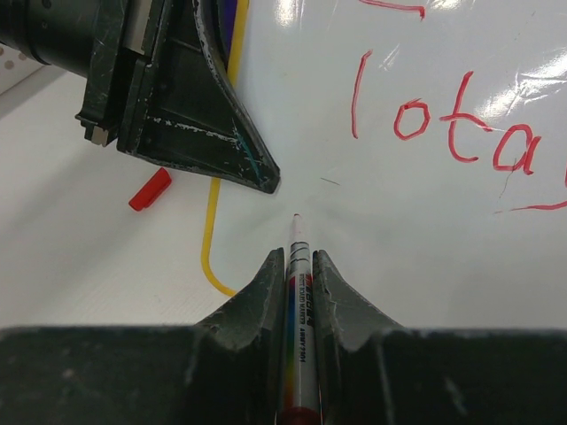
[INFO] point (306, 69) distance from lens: 203 mm
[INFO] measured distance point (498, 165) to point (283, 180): 119 mm
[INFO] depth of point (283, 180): 233 mm
